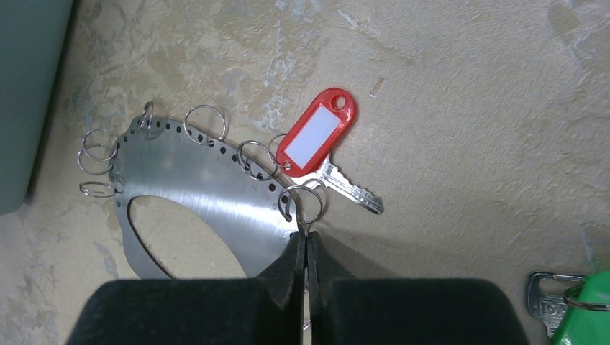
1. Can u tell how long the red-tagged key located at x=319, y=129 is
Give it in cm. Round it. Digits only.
5
